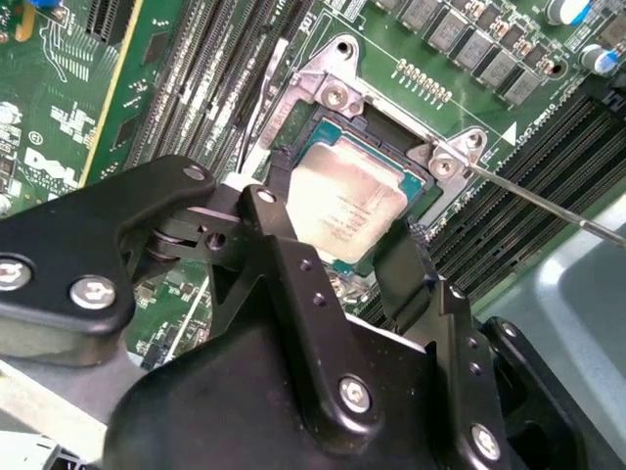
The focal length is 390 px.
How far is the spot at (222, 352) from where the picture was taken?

2.5 inches.

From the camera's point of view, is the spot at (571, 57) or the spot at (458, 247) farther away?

The spot at (458, 247).

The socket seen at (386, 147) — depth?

5.5 inches.

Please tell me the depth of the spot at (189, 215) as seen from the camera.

3.8 inches.

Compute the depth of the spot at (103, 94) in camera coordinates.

5.4 inches.

